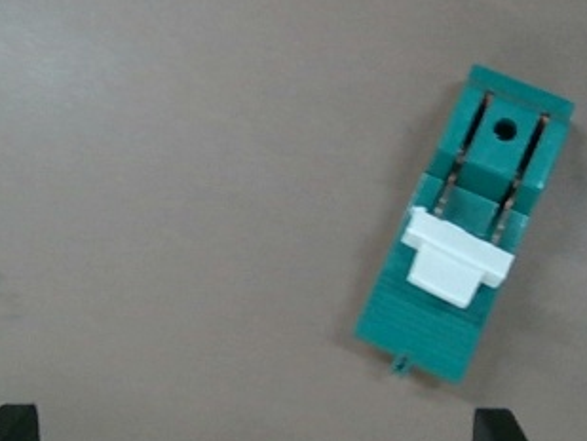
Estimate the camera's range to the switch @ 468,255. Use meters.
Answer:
0.258m.
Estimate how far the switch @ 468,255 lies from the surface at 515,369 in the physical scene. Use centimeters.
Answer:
6.7cm.
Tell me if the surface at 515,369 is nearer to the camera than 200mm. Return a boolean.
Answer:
False
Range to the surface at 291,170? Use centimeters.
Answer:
32.0cm.
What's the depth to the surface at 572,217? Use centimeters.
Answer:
30.3cm.
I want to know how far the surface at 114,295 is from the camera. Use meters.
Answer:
0.321m.
